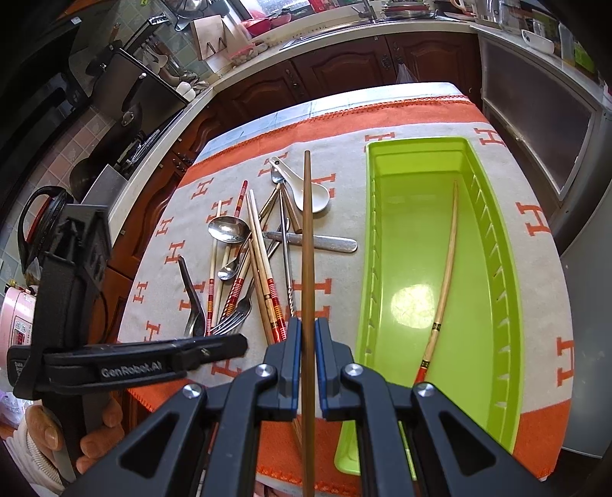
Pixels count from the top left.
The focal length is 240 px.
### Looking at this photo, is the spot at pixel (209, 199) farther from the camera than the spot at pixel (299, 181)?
yep

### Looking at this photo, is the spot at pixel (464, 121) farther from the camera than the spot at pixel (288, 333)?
yep

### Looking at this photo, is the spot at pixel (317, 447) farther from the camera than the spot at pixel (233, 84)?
nope

